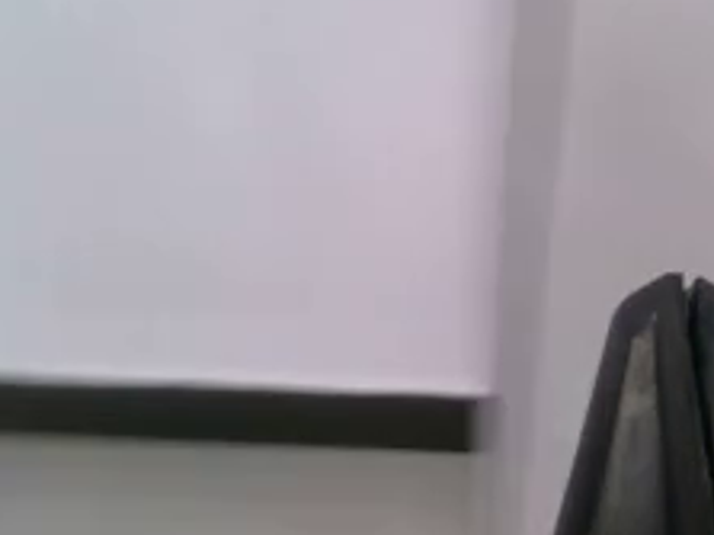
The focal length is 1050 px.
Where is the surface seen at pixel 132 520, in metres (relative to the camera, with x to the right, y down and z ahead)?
(-0.148, 0.173, 0.752)

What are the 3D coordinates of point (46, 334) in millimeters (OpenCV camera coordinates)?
(-165, 39, 627)

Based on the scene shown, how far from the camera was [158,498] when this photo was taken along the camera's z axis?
756 mm

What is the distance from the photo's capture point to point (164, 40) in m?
0.536

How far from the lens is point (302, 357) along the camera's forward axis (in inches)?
25.03

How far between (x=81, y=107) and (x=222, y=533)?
1.081 feet

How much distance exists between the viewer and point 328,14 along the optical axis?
526mm

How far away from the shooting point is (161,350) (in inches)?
25.01

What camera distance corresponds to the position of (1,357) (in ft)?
2.085

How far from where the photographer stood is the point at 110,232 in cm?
59.1

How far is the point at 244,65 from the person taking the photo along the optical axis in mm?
541

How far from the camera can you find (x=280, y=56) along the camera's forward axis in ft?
1.766

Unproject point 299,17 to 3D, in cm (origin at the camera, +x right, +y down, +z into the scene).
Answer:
(-2.4, -11.8, 52.8)
